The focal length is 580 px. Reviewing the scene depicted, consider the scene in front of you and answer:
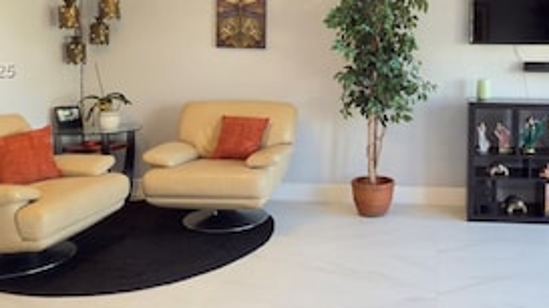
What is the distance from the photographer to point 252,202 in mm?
4044

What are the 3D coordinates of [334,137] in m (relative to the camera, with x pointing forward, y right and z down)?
(4.86, 0.51, -0.13)

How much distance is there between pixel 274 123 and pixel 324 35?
835 mm

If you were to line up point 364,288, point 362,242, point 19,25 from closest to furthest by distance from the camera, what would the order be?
point 364,288, point 362,242, point 19,25

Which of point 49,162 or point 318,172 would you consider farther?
point 318,172

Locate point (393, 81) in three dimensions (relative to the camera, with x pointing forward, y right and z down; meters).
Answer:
(4.16, 0.87, -0.52)

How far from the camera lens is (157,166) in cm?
436

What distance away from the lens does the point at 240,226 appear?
437 centimetres

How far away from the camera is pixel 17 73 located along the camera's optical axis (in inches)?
186

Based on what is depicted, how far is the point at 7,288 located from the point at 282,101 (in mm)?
2250

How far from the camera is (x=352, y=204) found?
4.84 m

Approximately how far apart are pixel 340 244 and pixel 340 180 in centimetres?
103

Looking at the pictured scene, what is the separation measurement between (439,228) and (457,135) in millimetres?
836

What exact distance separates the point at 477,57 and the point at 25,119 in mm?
3400

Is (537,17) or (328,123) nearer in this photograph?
(537,17)

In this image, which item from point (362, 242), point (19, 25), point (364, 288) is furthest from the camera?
point (19, 25)

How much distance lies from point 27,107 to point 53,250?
1.33 meters

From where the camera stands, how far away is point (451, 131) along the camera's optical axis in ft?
15.0

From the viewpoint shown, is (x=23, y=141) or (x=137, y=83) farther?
(x=137, y=83)

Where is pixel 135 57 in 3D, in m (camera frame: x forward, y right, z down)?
(5.22, -1.13, -0.84)

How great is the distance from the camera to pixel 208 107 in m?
4.82

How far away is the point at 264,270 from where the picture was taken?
3.59 m

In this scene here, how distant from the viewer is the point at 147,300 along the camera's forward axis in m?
3.32
